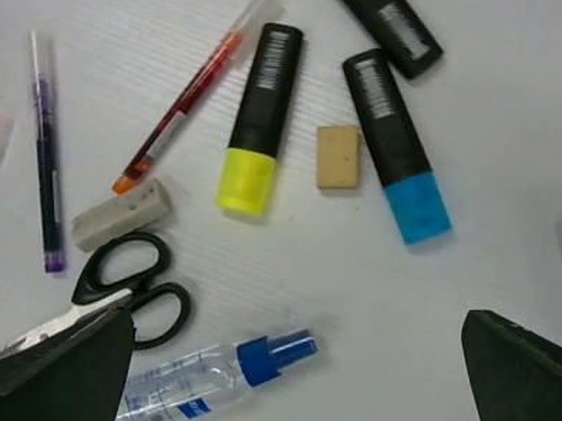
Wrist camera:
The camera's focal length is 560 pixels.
Give the true size of the eraser at (142, 205) along its longest axis.
A) 1.1in
B) 2.2in
Answer:
B
Could you work out the distance between the glue bottle at (215, 379) and the eraser at (142, 205)?
A) 8.3in
B) 3.9in
C) 1.8in
D) 0.8in
Answer:
B
